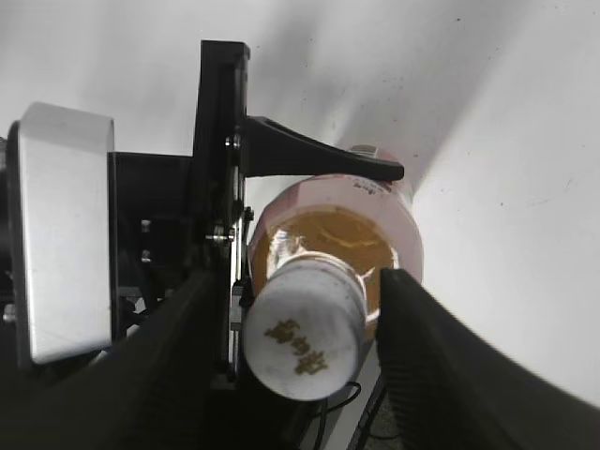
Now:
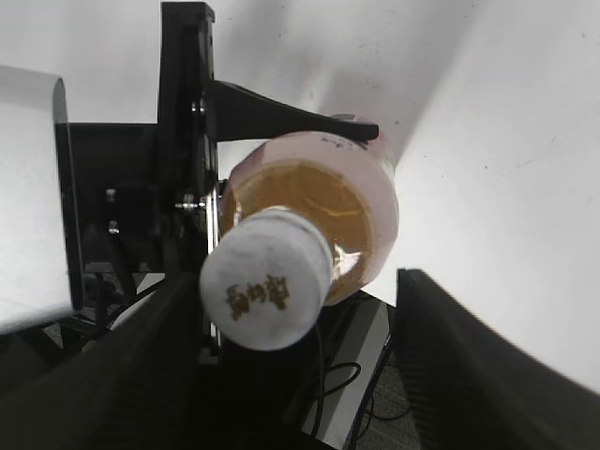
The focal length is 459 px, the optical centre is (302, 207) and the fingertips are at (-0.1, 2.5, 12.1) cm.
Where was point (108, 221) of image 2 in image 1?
[141, 251]
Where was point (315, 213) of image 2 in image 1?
[348, 258]
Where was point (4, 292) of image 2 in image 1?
[48, 326]
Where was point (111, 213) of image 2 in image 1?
[144, 243]
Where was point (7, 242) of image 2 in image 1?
[55, 278]
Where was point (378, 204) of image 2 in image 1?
[406, 251]
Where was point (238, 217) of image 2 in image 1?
[273, 259]
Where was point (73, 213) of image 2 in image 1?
[114, 247]
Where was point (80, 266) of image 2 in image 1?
[119, 300]
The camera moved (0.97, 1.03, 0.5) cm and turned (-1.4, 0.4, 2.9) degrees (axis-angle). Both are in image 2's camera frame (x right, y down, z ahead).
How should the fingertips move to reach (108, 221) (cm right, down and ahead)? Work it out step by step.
Match in image 1: (141, 251)
Lens distortion: small
With the camera's turn undone = (141, 251) rotated by (1.4, -0.4, -2.9) degrees = (140, 248)
Shift in x = 140 − 108 = 32 px
Pixels from centre = 140 − 302 = -162 px
Depth = (focal length × move right − pixels from centre × move ahead) / shift = (459 × 0.97 − (-162) × 0.5) / 32 = (445.23 − (-81)) / 32 = 526.23 / 32 = 16.4 cm
Right of the camera = (x − centre x) × depth / focal length = (108 − 302) × 16.4 / 459 = -6.9 cm
Down from the camera = (y − centre y) × depth / focal length = (221 − 207) × 16.4 / 459 = 0.5 cm
From the fingertips = (right, down, depth) − fingertips = (-6.9, 0.5, 16.4) − (-0.1, 2.5, 12.1) = (-6.8, -2.0, 4.3) cm
Between the fingers? no
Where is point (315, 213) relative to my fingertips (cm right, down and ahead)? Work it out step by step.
Match in image 1: (348, 258)
Lens distortion: small
With the camera's turn undone = (348, 258) rotated by (1.4, -0.4, -2.9) degrees = (347, 244)
Shift in x = 347 − 315 = 32 px
Pixels from centre = 347 − 302 = 45 px
Depth = (focal length × move right − pixels from centre × move ahead) / shift = (459 × 0.97 − 45 × 0.5) / 32 = (445.23 − 22.5) / 32 = 422.73 / 32 = 13.2 cm
Right of the camera = (x − centre x) × depth / focal length = (315 − 302) × 13.2 / 459 = 0.4 cm
Down from the camera = (y − centre y) × depth / focal length = (213 − 207) × 13.2 / 459 = 0.2 cm
From the fingertips = (right, down, depth) − fingertips = (0.4, 0.2, 13.2) − (-0.1, 2.5, 12.1) = (0.5, -2.3, 1.1) cm
Between the fingers? no
